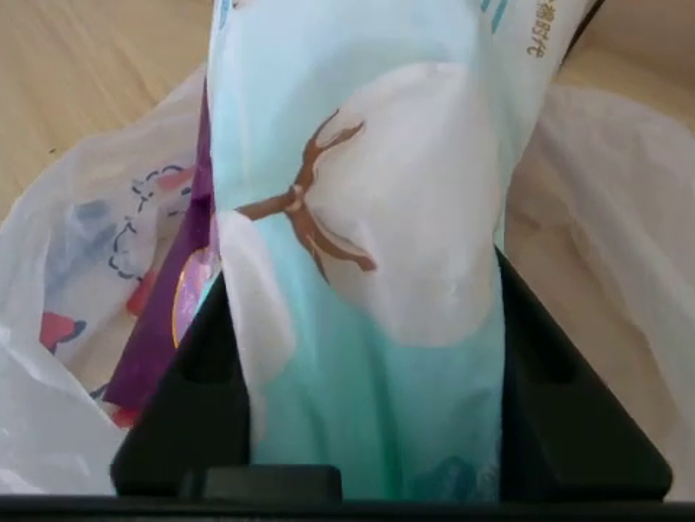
1. How much distance separates the camera from the shopping bag at [57, 276]? Tell me briefly.
8 inches.
2. I need to know if the spot at pixel [102, 152] is closer than 20 inches to the camera.
Yes.
3. Find the distance between the spot at pixel [25, 65] and the camera. Tell me briefly.
I'd estimate 15 inches.
